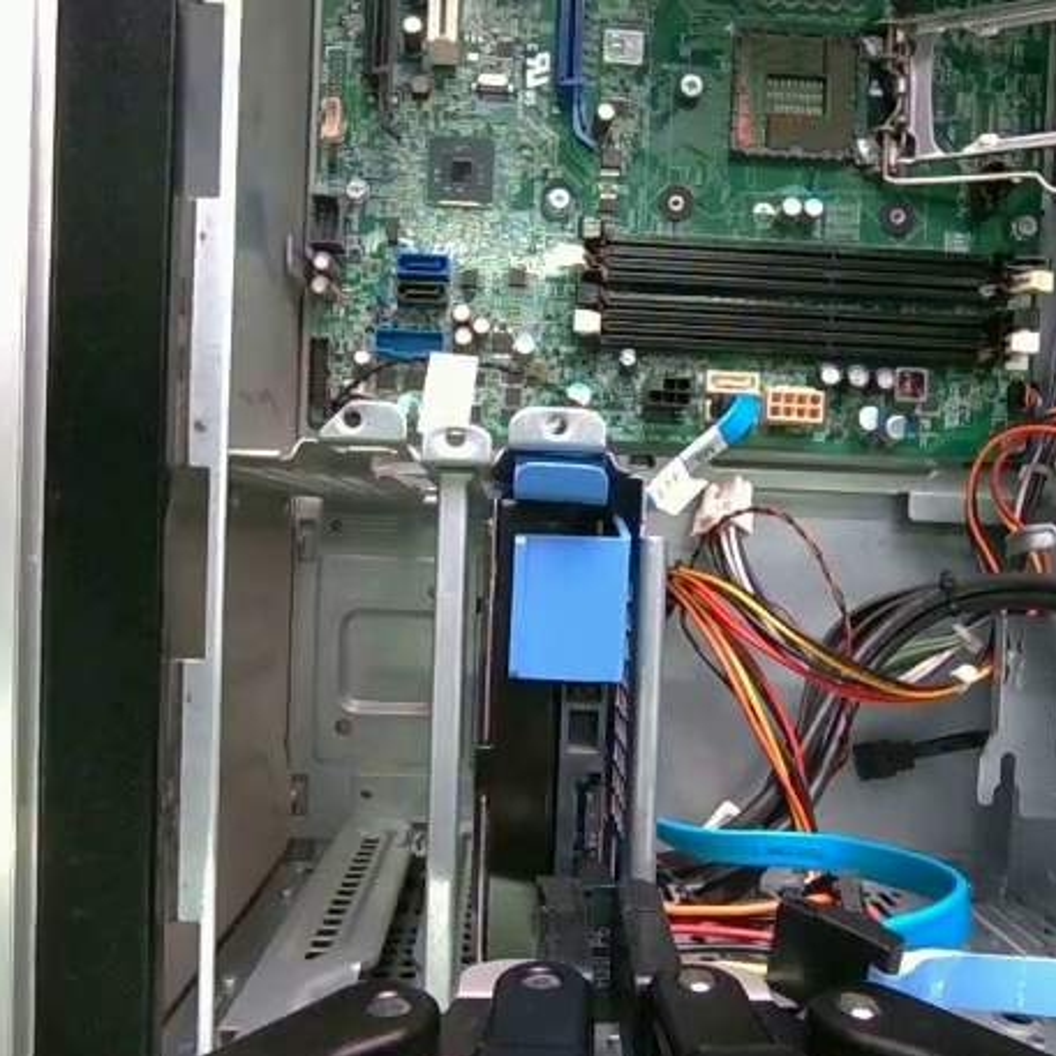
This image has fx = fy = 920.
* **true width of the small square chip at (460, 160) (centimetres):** 2.1
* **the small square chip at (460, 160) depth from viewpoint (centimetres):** 30.1
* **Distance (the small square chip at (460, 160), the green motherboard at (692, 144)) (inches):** 3.1
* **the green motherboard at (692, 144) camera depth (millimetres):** 305
